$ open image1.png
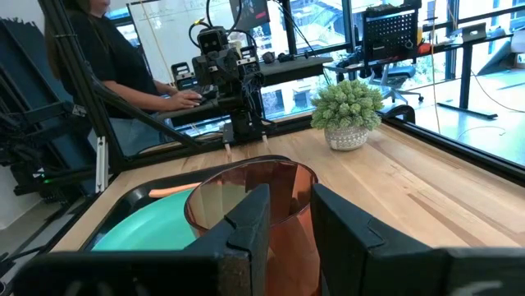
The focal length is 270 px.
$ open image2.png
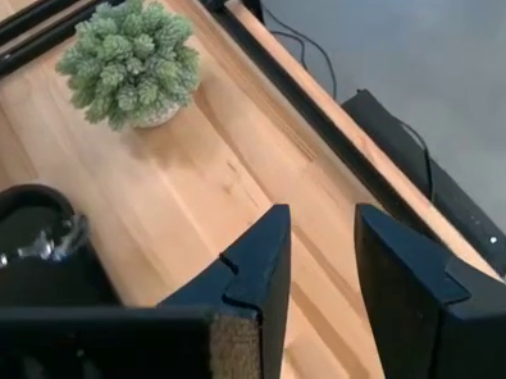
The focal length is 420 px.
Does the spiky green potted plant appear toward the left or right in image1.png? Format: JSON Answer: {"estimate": "right"}
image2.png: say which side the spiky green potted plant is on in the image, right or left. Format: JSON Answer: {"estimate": "left"}
